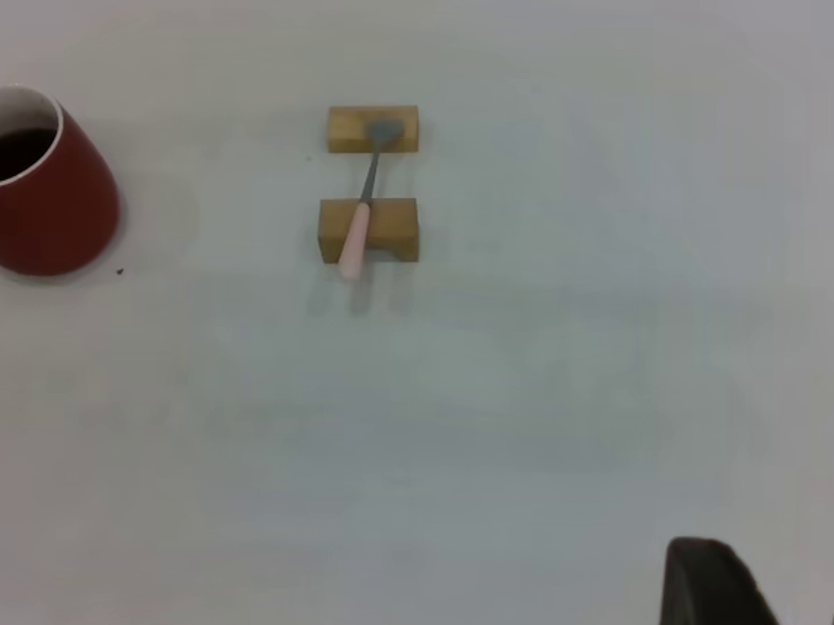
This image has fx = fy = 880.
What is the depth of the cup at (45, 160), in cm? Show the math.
Actual size ≈ 10.6 cm
Edge pixels: (45, 96), (45, 276)
Size in the image = 276 - 96 = 180 px
Depth = focal length * actual size / size in the image = 880 * 10.6 / 180 = 51.8 cm
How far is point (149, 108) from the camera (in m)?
0.620
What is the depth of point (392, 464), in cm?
49.8
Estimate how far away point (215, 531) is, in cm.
48.1
